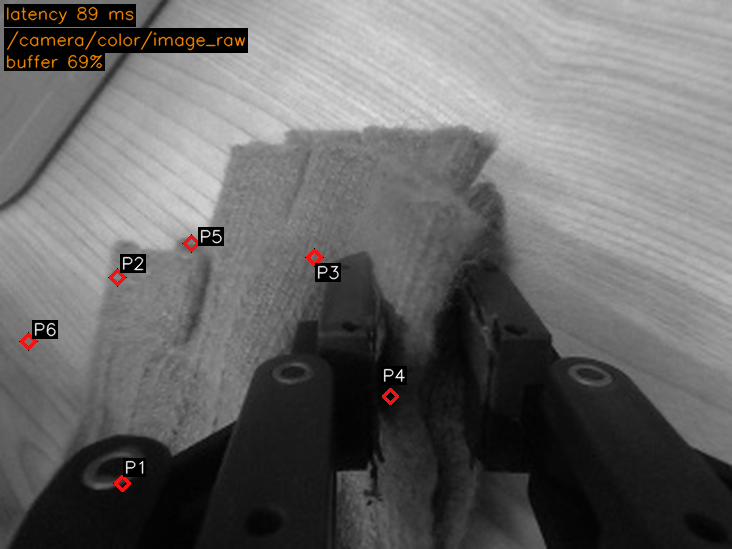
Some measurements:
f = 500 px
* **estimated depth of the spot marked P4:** 8.5 centimetres.
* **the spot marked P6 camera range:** 16.1 centimetres.
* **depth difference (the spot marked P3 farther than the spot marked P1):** 5.6 centimetres.
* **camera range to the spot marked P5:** 14.7 centimetres.
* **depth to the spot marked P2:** 14.1 centimetres.
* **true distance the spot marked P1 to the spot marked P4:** 4.3 centimetres.
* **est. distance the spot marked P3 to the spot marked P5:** 5.4 centimetres.
